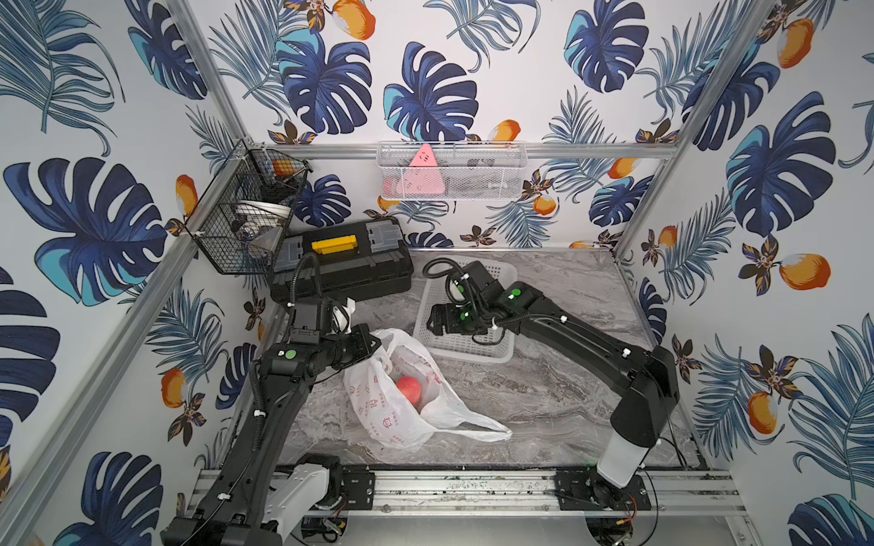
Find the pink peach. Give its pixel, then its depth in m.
(412, 387), 0.838 m
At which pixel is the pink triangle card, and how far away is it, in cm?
(422, 178), 88.2 cm
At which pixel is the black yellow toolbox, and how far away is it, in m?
(353, 260), 0.975 m
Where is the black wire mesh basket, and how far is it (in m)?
(240, 226), 0.849 m
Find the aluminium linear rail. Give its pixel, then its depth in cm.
(398, 491), 76.7 cm
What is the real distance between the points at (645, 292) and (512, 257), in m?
0.45
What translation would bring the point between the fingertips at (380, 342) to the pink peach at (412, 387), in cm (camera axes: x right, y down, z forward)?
6.5, 12.2, 7.2
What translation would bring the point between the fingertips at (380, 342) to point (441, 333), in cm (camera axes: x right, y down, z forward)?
13.6, -2.6, -4.4
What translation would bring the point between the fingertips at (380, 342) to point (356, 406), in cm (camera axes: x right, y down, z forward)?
-5.7, 14.6, 0.6
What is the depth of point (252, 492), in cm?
40.6
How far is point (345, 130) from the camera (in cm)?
91.5
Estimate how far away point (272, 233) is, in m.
0.83
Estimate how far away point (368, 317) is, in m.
1.05
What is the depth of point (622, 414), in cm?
48.1
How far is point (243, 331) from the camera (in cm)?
98.2
